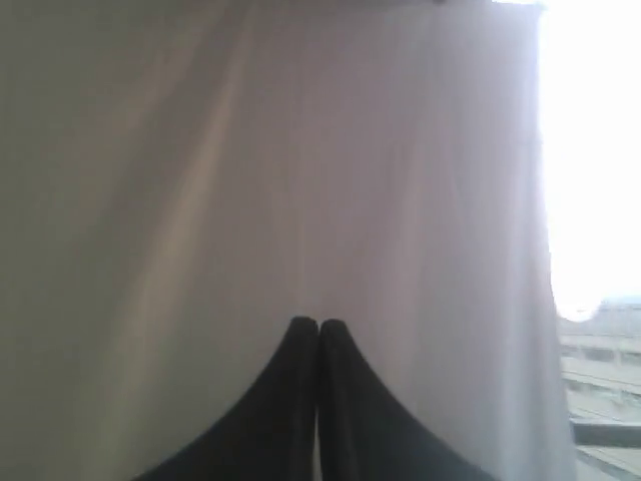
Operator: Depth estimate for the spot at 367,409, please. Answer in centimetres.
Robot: 7.8cm
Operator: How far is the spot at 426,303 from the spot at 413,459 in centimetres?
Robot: 46.2cm
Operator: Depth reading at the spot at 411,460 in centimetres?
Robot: 6.4cm
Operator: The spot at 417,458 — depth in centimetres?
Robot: 6.5cm
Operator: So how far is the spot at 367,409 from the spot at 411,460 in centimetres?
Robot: 1.5cm
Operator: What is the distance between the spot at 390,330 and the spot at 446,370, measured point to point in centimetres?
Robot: 7.2cm
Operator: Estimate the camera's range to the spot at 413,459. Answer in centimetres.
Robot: 6.5cm
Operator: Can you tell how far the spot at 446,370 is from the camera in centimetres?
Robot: 49.9cm
